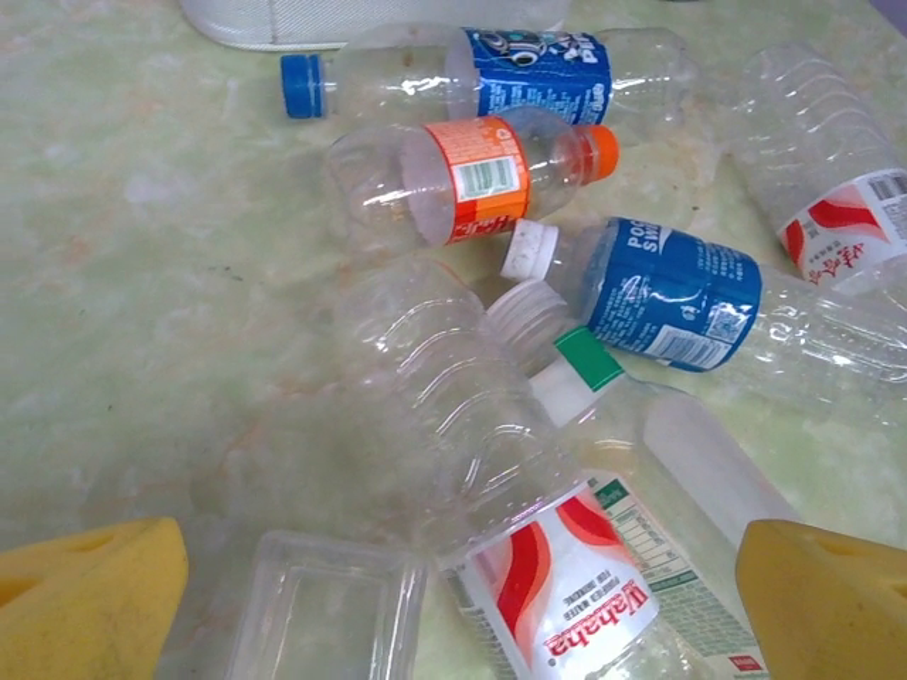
To reach the blue-capped bottle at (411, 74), does the orange cap at (597, 138) need to go left or right, judging by the image?

left

Suppose the gripper extends 14 cm forward. Do the fingertips end up beyond the point level with the blue-capped bottle?

no

What's the vertical direction in the image for the gripper to approach the blue-capped bottle?

up

moving the gripper 53 cm forward: do the fingertips end up past the orange cap at (597, 138)?

yes

